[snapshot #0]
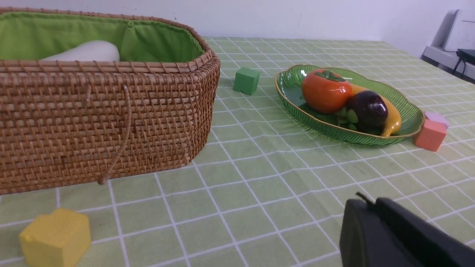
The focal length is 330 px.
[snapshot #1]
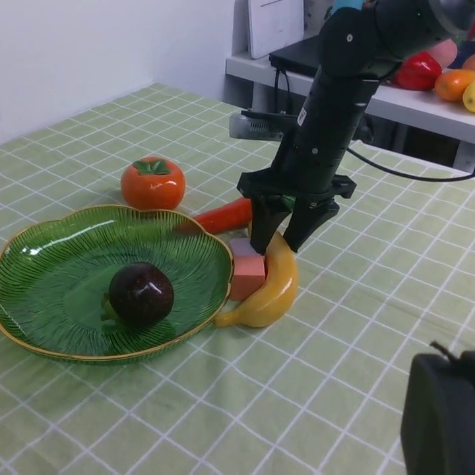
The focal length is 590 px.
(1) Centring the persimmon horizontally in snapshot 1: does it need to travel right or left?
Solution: Right
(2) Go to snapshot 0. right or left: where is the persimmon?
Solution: Right
